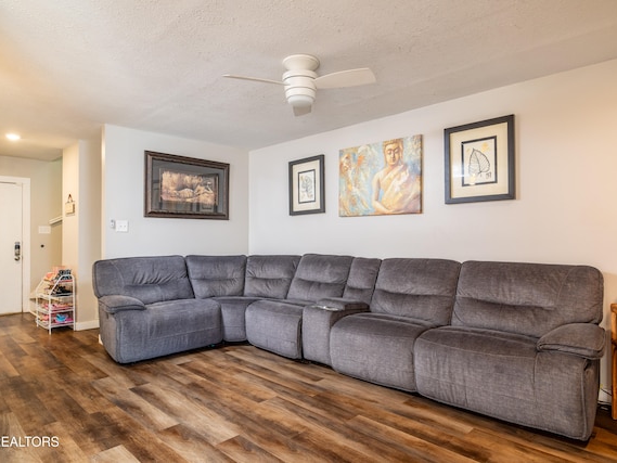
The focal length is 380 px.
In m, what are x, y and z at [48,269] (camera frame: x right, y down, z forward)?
(-4.20, 0.61, 6.08)

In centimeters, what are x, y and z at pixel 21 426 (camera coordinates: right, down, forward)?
(-176, 120, 231)

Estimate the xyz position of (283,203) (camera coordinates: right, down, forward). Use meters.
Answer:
(-0.34, -0.38, 5.08)

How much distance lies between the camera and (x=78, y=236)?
15.8ft

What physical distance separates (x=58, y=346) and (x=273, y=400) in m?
2.82

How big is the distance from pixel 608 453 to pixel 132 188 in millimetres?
4665

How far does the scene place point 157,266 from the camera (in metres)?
4.22

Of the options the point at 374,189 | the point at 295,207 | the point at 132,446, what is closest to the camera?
the point at 132,446

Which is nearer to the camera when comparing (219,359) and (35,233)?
(219,359)

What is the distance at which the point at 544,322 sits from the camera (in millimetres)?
2586

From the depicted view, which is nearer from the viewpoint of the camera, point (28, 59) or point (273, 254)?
point (28, 59)

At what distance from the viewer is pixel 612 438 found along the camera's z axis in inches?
86.2

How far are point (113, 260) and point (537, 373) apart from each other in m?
3.86

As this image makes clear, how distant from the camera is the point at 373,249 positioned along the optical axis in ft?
13.3

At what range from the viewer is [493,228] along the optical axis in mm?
3215

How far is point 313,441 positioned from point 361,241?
7.76 ft

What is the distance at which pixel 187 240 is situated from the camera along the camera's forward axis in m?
4.88

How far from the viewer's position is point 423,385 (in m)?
2.62

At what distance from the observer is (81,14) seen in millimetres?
2085

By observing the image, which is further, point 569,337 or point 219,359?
point 219,359

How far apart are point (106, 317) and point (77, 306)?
5.17ft

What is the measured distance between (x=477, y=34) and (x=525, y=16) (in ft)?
0.86

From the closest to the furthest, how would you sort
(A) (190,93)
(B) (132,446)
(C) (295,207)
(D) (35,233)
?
(B) (132,446) → (A) (190,93) → (C) (295,207) → (D) (35,233)
